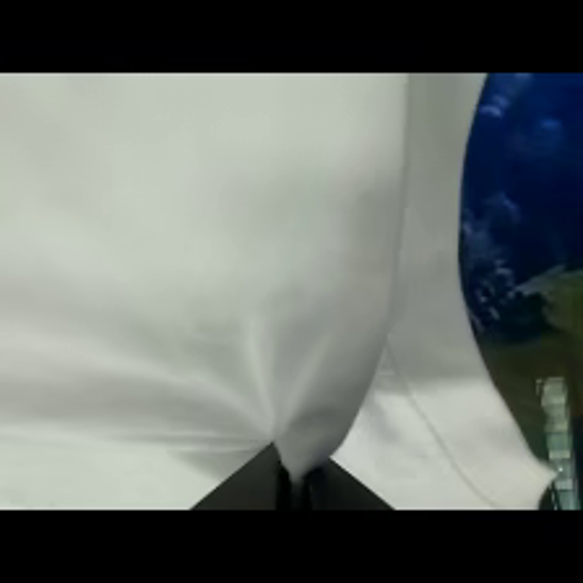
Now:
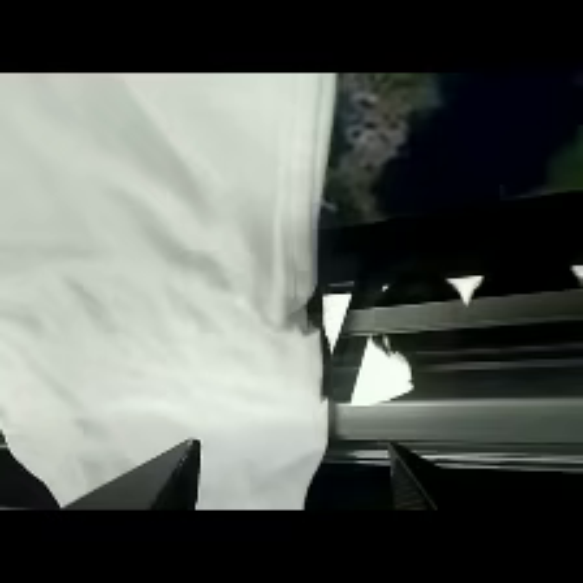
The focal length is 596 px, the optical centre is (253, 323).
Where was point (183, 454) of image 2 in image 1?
on the gripper
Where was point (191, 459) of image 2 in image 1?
on the gripper
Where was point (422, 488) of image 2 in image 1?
on the gripper
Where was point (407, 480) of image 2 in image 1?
on the gripper
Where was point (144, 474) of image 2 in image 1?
on the gripper
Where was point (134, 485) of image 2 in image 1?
on the gripper
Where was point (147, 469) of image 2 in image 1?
on the gripper
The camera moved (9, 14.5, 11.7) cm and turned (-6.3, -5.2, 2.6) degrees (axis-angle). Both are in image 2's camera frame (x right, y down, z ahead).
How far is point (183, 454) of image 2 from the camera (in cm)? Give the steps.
In image 1: it moves with the camera, so can't triangulate
Estimated depth ~ 15.1 cm
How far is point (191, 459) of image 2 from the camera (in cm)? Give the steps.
In image 1: it moves with the camera, so can't triangulate
Estimated depth ~ 15.7 cm
